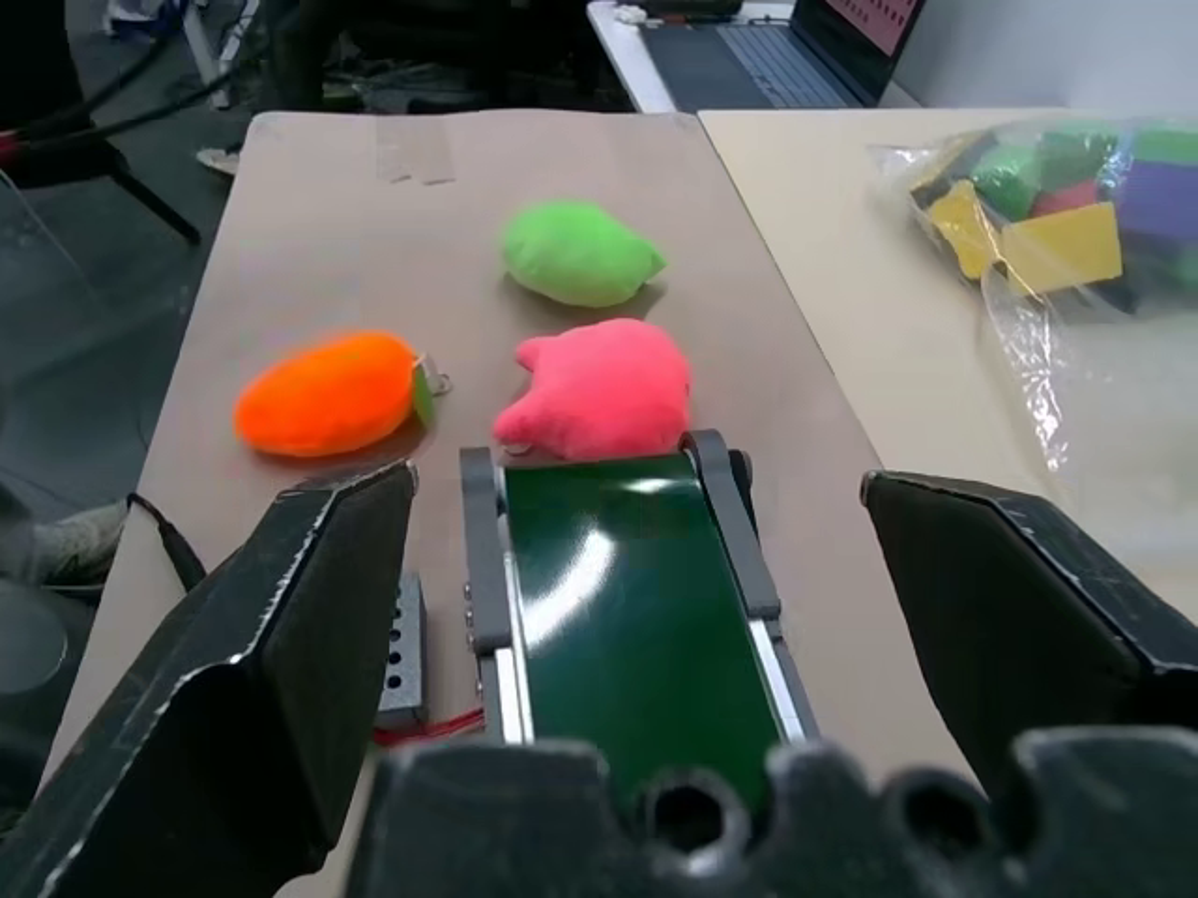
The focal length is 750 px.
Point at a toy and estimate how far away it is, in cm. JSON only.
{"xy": [609, 391], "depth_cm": 36.6}
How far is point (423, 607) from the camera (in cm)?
31.9
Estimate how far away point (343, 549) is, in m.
0.073
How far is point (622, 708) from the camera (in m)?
0.237
